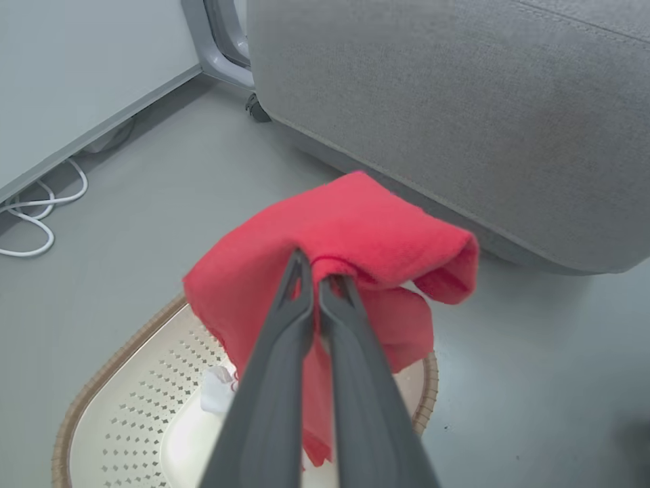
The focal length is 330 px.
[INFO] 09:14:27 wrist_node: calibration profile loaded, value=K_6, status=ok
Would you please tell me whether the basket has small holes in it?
Yes, the basket has rows of small holes.
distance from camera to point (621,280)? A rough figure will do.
48 centimetres
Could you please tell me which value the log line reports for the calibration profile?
The log line reports the value K_6.
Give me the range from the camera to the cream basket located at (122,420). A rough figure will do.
31 centimetres
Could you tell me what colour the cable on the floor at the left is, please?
White
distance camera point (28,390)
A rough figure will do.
42 centimetres
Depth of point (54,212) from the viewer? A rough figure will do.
58 centimetres
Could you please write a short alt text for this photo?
A gripper holds a piece of cloth above a basket on the floor.
